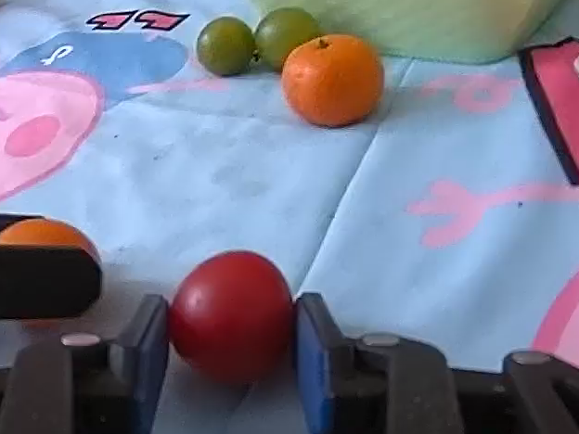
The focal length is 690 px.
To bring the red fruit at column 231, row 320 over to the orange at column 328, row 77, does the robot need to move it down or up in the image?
up
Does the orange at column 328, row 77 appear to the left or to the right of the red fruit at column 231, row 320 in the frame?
right
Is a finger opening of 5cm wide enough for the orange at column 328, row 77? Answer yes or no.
yes
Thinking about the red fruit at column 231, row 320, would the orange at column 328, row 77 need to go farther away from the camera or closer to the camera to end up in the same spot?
closer
